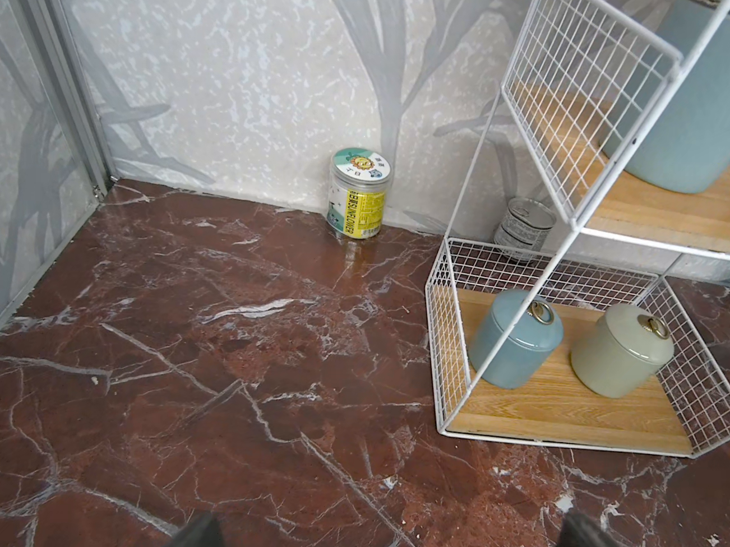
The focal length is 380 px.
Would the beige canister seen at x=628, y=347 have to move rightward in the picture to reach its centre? no
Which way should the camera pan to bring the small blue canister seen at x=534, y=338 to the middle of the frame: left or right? right
